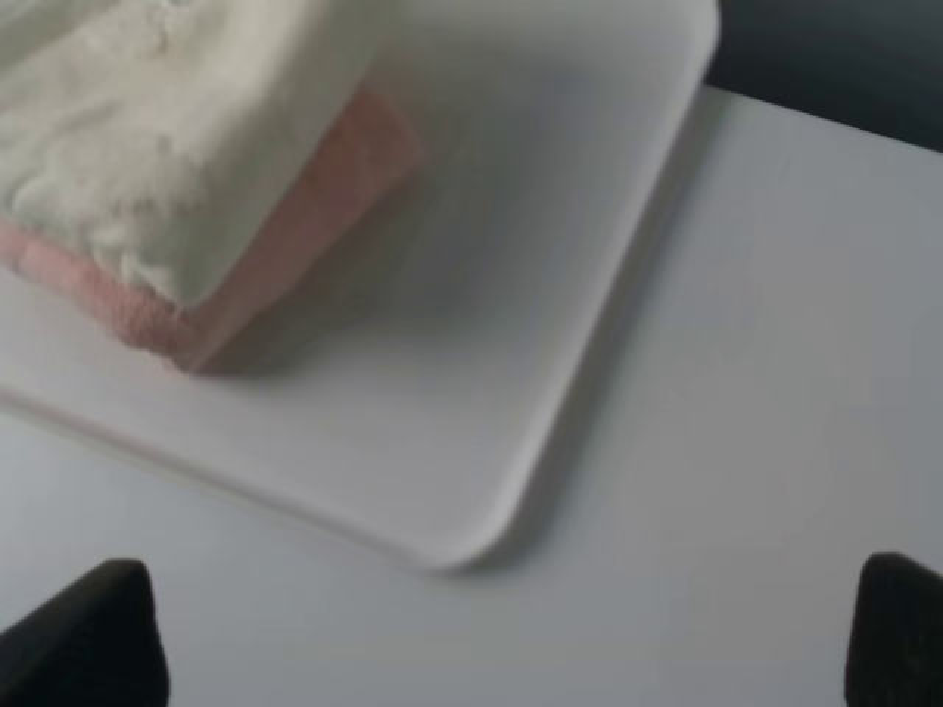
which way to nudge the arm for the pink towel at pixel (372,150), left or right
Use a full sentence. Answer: Aligning the TCP with the pink towel requires a shift to the left.
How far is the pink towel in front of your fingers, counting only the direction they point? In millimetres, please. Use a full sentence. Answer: Along the tool axis, the pink towel sits beyond the tool tip by 218 mm.
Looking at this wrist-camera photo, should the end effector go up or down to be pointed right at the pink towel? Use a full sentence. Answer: In the wrist camera frame, the gripper points at the pink towel by going up.
